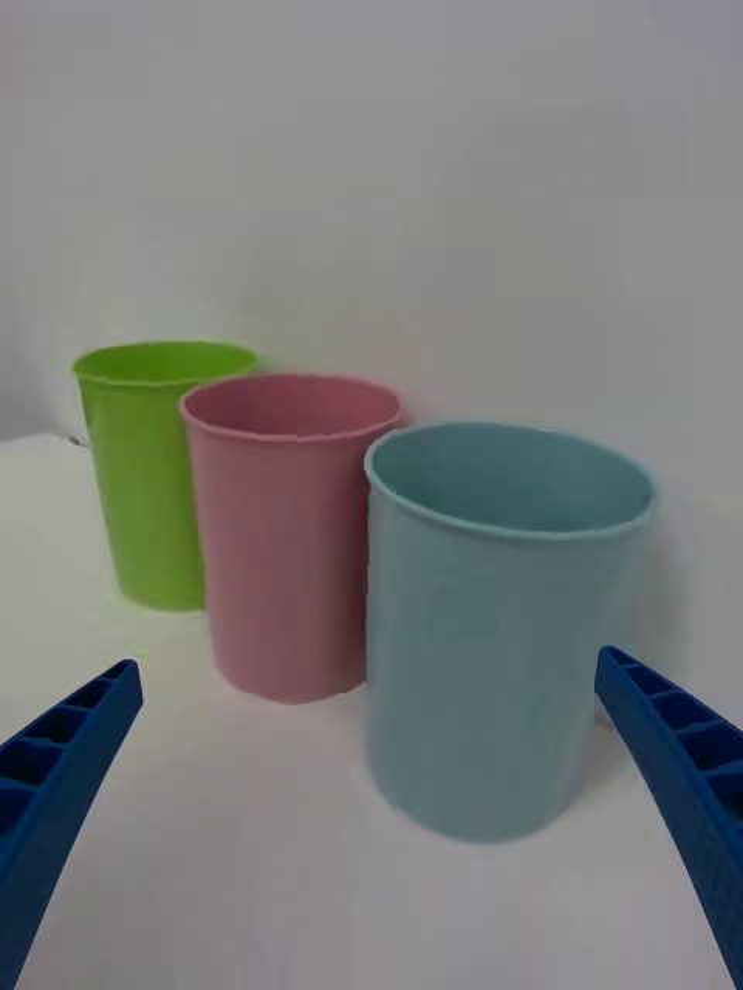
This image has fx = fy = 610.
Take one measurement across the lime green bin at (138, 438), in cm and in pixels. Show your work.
Physical size ≈ 26.7 cm
Edge pixels: (164, 342), (164, 608)
Size in pixels = 608 − 342 = 266 px
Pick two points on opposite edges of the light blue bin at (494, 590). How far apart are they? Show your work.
Physical size ≈ 26.2 cm
Edge pixels: (416, 818), (525, 429)
Size in pixels = √((525 − 416)² + (818 − 429)²) = 404 px
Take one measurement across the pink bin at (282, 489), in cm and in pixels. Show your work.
Physical size ≈ 26.5 cm
Edge pixels: (290, 375), (290, 701)
Size in pixels = 701 − 375 = 326 px
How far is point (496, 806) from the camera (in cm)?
36.4
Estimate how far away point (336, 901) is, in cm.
34.0
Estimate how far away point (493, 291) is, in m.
0.418
